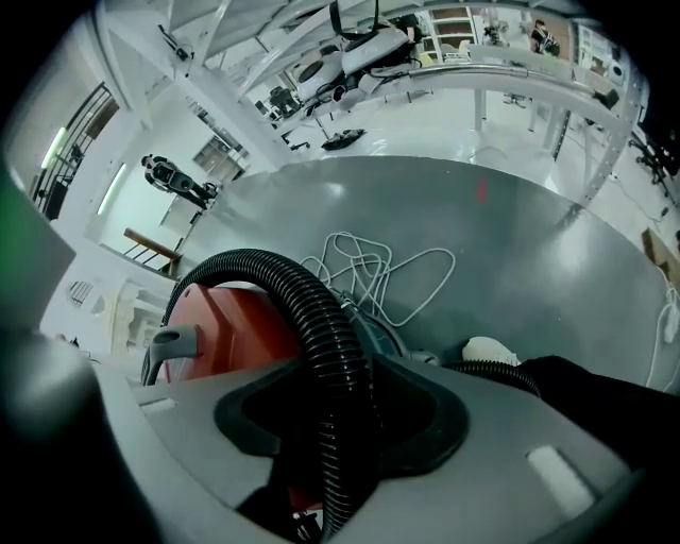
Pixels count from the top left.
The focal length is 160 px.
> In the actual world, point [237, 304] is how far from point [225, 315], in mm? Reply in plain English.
As the crow flies, point [237, 304] to point [225, 315] is 14 mm.
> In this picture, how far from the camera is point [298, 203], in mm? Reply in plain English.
Along the camera's viewing axis, point [298, 203] is 893 mm out.
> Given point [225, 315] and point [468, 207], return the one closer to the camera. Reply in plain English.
Comparing point [225, 315] and point [468, 207], the smaller distance from the camera belongs to point [225, 315].
